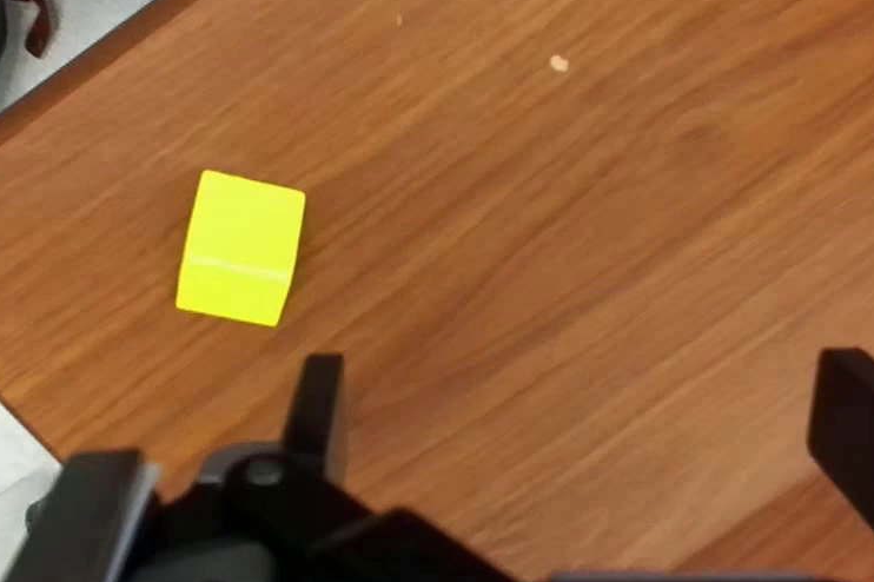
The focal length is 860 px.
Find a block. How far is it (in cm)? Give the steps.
Position in the image: (242, 247)
Opposite edges: (227, 320), (254, 181)
Span in the image = √((254 - 227)² + (320 - 181)²) = 142 px
Actual span ≈ 4.1 cm
Distance from the camera = focal length · actual span / span in the image = 860 · 4.1 / 142 = 24.8 cm
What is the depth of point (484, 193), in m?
0.259
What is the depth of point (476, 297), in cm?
26.7
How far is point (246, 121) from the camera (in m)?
0.243
